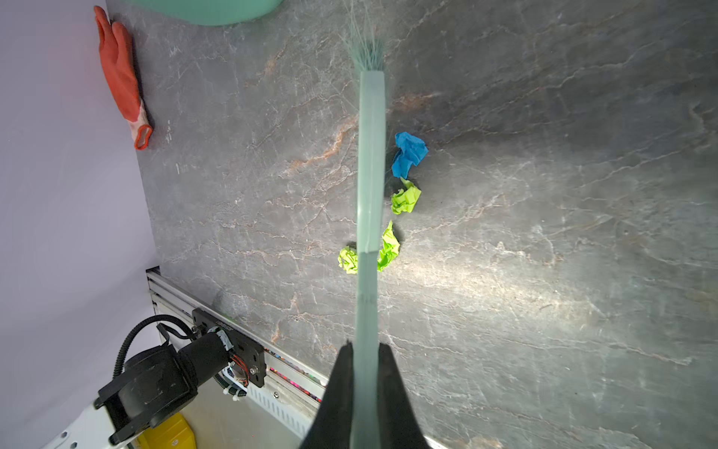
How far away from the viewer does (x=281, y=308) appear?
1.128ft

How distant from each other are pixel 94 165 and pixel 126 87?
19.5 centimetres

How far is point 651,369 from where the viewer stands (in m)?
0.153

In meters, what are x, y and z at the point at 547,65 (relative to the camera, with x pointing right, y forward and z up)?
(0.110, 0.151, 0.085)

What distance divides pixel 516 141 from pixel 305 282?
0.252 meters

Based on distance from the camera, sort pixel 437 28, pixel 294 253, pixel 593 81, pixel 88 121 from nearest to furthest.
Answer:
1. pixel 593 81
2. pixel 437 28
3. pixel 294 253
4. pixel 88 121

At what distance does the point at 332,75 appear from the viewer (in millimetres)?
229

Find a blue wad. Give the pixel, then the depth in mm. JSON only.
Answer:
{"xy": [407, 153], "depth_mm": 203}

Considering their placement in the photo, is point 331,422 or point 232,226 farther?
point 232,226

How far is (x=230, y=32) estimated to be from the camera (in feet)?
0.947

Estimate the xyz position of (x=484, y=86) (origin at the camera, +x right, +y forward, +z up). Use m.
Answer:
(0.081, 0.170, 0.082)

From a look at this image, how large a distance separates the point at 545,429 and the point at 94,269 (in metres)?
0.782

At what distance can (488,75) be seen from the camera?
0.550 feet

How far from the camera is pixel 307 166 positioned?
0.267 meters

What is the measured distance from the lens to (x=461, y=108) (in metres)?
0.180

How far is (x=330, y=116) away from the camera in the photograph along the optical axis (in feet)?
0.786

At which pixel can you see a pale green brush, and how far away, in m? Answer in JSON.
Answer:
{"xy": [370, 175], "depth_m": 0.093}

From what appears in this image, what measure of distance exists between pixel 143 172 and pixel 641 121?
69.9 centimetres

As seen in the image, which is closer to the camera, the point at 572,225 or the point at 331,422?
the point at 331,422
